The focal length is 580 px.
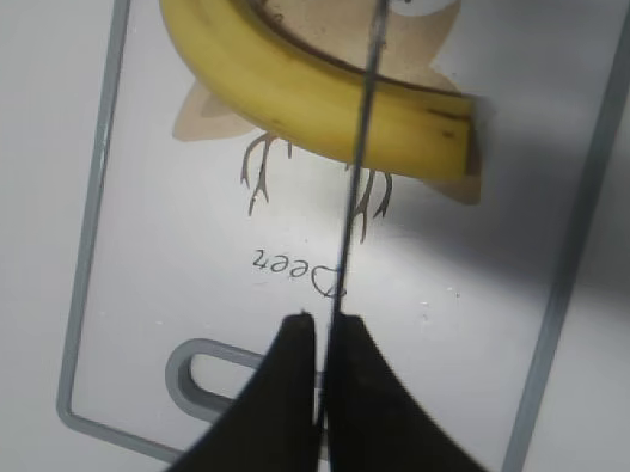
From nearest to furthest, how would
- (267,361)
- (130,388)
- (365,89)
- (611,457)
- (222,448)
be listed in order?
(222,448), (267,361), (365,89), (611,457), (130,388)

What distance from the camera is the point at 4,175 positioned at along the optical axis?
30.4cm

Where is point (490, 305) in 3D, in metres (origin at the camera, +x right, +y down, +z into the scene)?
(0.076, 0.030, 0.256)

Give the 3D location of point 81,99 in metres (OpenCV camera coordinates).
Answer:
(-0.114, -0.067, 0.285)

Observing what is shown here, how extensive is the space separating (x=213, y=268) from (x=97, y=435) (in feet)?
0.392

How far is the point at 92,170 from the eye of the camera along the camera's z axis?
288 mm

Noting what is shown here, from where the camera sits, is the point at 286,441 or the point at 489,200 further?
the point at 489,200

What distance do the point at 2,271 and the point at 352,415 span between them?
28.8 cm

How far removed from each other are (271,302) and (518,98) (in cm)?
14.1

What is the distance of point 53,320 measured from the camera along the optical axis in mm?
313

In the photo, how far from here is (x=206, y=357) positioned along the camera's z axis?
29.7 centimetres

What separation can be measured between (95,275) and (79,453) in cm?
10.3

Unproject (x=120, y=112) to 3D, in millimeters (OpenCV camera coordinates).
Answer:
(-93, -59, 278)

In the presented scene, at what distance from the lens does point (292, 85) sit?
8.81 inches

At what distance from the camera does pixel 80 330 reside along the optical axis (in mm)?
306

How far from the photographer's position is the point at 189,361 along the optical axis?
0.978 ft

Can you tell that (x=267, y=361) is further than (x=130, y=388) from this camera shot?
No

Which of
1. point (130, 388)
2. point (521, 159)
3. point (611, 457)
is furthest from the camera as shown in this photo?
point (130, 388)

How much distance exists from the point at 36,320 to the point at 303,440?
0.895ft

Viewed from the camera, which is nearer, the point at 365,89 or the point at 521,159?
the point at 365,89

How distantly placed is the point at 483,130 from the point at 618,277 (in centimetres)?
8.3

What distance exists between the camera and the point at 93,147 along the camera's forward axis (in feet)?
0.937

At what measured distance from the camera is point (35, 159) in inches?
11.73
